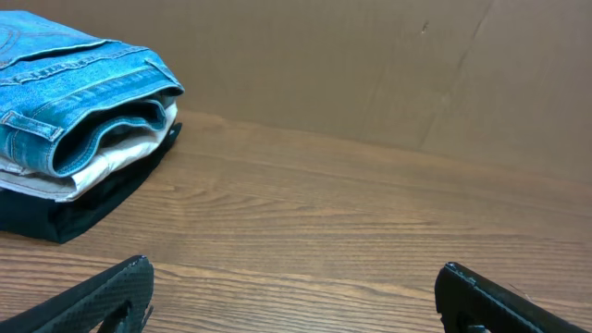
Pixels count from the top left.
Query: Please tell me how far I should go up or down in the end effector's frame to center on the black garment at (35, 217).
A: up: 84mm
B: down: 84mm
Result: B
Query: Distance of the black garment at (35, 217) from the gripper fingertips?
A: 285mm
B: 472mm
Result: A
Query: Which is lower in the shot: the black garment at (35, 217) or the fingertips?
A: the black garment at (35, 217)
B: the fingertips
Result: B
